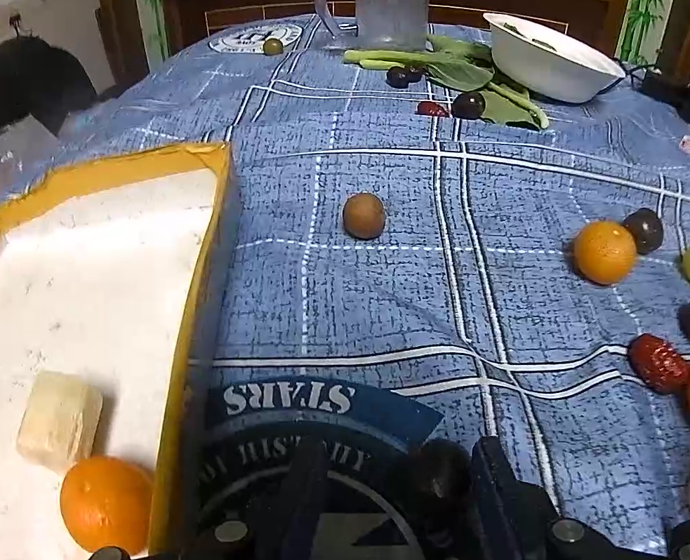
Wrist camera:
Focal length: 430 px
The range from the camera to the dark plum seen at x=437, y=475 is 11.7 cm.
A string stretched from the white bowl seen at x=553, y=55 to the dark plum seen at x=437, y=475 would measure 34.7 cm.
The distance from the camera to the yellow-rimmed white tray seen at x=188, y=310 comes out to 13.2 cm.
Of the white bowl seen at x=553, y=55 and the spot at pixel x=541, y=464, the camera is farther from the white bowl seen at x=553, y=55.
In the real scene, the spot at pixel x=554, y=203 and the spot at pixel x=573, y=140 are separated by 9.6 cm, point to point.
The extra depth of the spot at pixel x=147, y=124 over the spot at pixel x=95, y=269 is 10.7 cm.
Relative to the camera, the spot at pixel x=460, y=483 sits at a depth of 11.6 cm.
